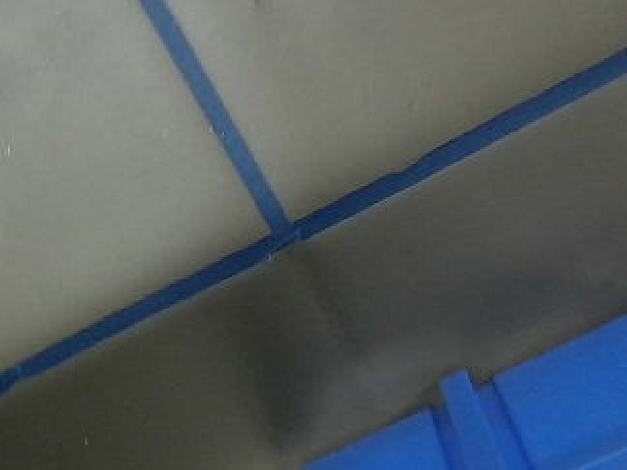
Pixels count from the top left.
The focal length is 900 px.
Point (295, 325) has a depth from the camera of 415 mm.
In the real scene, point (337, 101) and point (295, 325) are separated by 103 mm, point to point.
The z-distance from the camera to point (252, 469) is 428 mm.
